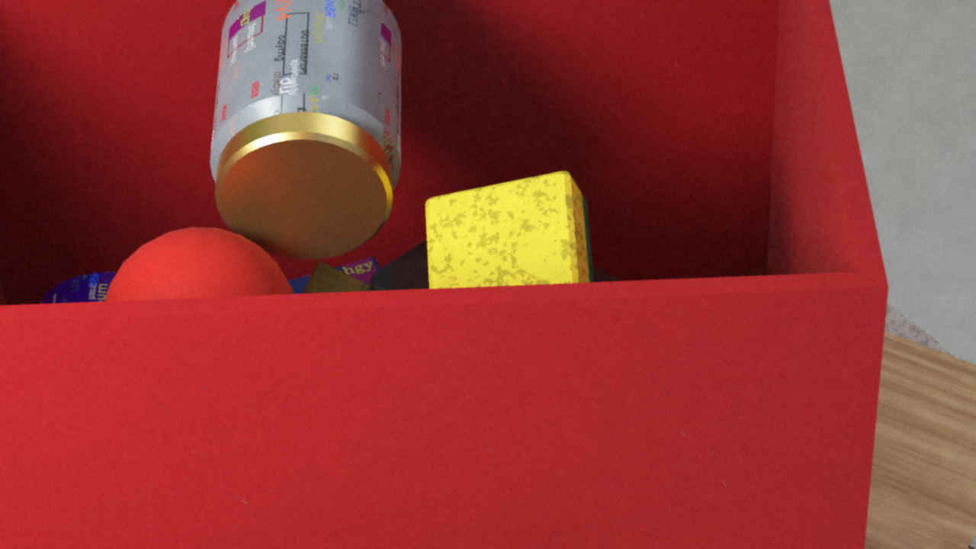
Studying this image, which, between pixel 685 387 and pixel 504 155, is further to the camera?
pixel 504 155

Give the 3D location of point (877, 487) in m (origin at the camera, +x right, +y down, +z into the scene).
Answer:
(0.167, 0.092, 0.973)

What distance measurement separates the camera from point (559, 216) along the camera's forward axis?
0.852 m

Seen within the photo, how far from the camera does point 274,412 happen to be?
0.779 m

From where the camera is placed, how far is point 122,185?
3.401 ft

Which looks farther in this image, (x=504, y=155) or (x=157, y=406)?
(x=504, y=155)

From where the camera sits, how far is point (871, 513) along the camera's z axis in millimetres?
962

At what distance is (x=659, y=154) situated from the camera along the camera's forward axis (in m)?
1.026

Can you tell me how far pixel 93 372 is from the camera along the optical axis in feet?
2.514

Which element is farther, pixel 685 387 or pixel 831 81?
pixel 831 81

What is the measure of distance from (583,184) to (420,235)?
8.1 centimetres

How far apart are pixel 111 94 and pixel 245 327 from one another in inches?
11.07

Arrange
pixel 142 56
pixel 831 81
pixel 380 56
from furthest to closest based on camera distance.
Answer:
1. pixel 142 56
2. pixel 380 56
3. pixel 831 81

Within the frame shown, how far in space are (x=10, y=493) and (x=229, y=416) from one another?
0.090 meters

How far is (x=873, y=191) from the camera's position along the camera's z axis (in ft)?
8.532

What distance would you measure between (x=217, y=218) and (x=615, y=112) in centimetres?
19.2

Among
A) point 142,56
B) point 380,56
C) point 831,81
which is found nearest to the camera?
point 831,81

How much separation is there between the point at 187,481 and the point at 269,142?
13.0cm

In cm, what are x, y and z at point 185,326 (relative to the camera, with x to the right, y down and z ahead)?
(-10.1, 1.7, 75.2)

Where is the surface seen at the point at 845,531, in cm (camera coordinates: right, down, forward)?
(13.0, 9.3, 82.1)

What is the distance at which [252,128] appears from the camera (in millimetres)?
847

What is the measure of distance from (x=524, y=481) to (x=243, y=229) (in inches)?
6.15

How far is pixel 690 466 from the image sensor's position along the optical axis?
79.8cm
